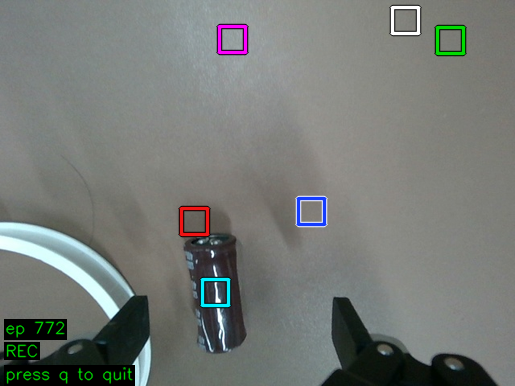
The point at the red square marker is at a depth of 19.0 cm.
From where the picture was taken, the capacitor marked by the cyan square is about 16.9 cm away.
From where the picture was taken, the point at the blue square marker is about 19.1 cm away.
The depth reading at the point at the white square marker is 17.6 cm.
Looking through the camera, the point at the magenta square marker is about 17.4 cm away.
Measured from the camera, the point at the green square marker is 17.8 cm away.
